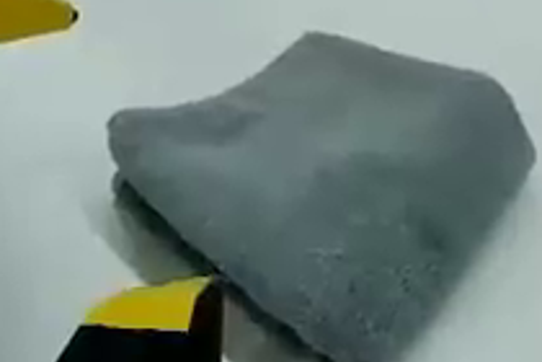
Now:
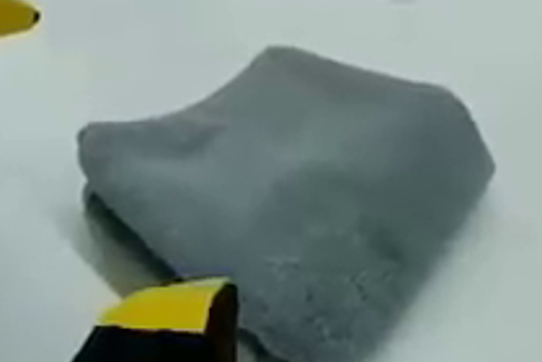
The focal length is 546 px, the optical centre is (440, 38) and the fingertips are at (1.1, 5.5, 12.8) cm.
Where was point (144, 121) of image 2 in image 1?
[180, 107]
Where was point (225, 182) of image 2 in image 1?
[264, 170]
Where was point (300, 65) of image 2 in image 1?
[340, 52]
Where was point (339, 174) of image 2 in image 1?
[382, 162]
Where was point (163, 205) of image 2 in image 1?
[199, 194]
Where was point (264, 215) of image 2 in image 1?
[305, 204]
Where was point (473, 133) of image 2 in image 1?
[516, 120]
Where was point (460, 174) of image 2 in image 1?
[503, 162]
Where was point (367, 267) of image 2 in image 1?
[412, 258]
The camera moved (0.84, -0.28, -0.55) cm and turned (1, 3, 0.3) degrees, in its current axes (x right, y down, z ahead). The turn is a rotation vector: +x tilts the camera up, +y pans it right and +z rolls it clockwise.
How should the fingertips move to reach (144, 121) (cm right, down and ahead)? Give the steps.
Match in image 1: (180, 107)
Lens distortion: too large to triangulate
Depth by eye ≈ 26.1 cm
Right of the camera ≈ -16.0 cm
Down from the camera ≈ 4.5 cm
From the fingertips = (right, down, depth) - fingertips = (-16.0, 4.5, 26.1) - (1.1, 5.5, 12.8) = (-17.1, -1.0, 13.3) cm
Between the fingers? no
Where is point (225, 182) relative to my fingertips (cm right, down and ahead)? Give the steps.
Match in image 1: (264, 170)
Lens distortion: too large to triangulate
Depth by eye ≈ 23.4 cm
Right of the camera ≈ -10.0 cm
Down from the camera ≈ 6.7 cm
From the fingertips = (right, down, depth) - fingertips = (-10.0, 6.7, 23.4) - (1.1, 5.5, 12.8) = (-11.1, 1.2, 10.6) cm
Between the fingers? no
